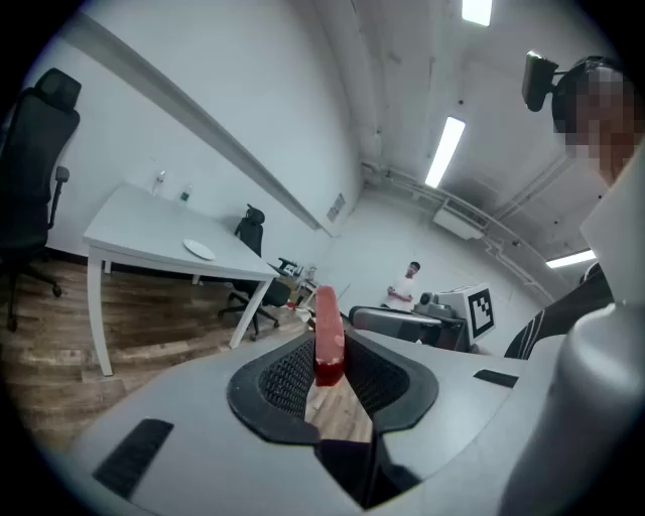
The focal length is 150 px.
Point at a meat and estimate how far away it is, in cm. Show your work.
Pixel: (327, 338)
Opposite edges: (314, 336), (344, 336)
Span in the image = 344 - 314 = 30 px
Actual span ≈ 2.0 cm
Depth = focal length · actual span / span in the image = 150 · 2.0 / 30 = 10.0 cm
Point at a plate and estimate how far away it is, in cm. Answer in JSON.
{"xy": [198, 250], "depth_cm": 57.8}
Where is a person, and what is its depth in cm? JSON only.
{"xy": [403, 288], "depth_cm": 250.8}
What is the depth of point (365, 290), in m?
3.172
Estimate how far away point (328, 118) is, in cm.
154.9
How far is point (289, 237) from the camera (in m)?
2.516
